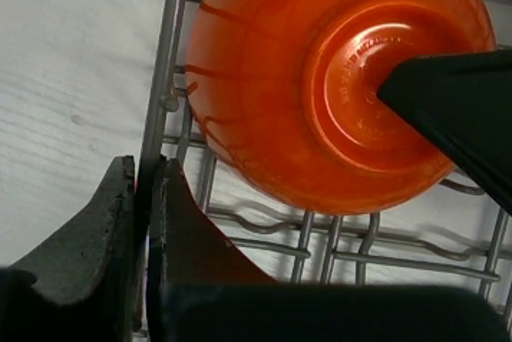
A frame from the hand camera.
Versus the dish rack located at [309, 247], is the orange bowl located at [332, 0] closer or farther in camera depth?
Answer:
Closer.
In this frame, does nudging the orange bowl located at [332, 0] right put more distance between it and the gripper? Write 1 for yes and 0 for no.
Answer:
1
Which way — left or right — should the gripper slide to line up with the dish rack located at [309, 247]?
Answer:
Right.
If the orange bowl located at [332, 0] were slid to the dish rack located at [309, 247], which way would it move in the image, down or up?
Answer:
Down.
